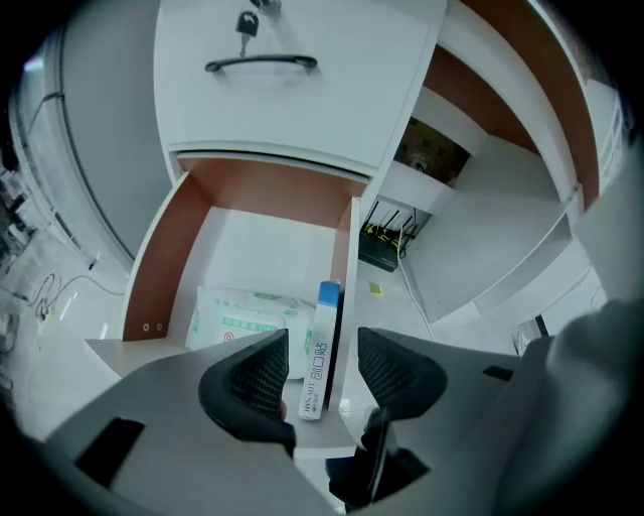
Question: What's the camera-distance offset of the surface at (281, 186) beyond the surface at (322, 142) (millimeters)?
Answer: 71 millimetres

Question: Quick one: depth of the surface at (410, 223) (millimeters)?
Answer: 711 millimetres

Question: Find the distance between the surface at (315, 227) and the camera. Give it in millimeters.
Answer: 306 millimetres

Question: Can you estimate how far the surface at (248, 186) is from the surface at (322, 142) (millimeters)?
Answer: 147 millimetres

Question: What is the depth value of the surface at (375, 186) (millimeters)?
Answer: 193 millimetres

